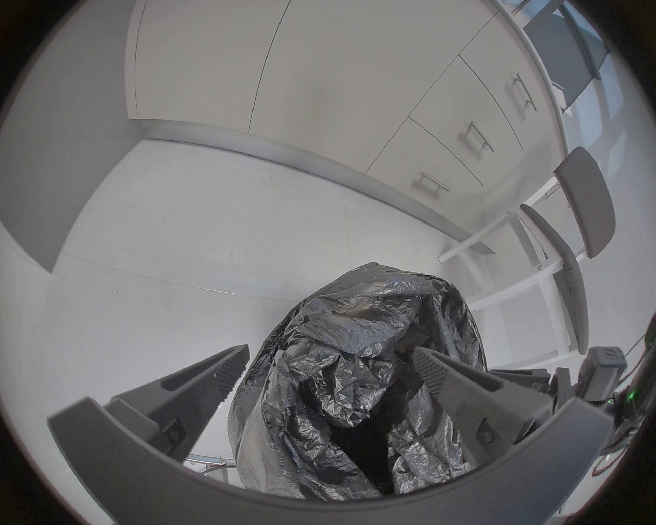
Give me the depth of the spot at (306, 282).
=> 0.406 m
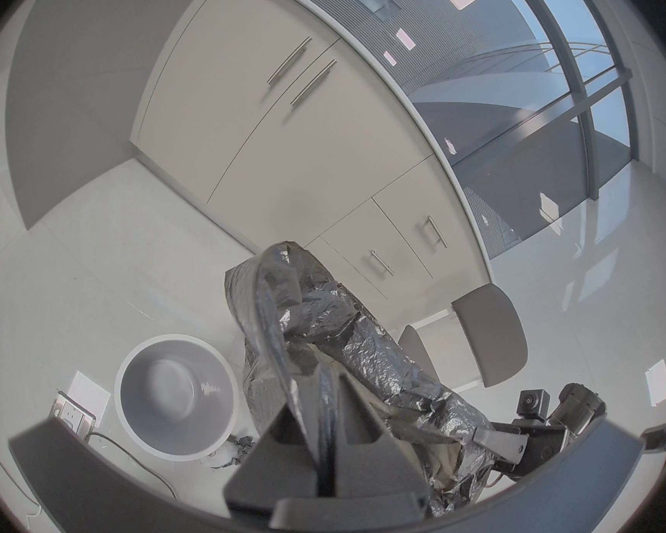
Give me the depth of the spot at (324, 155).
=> 0.504 m
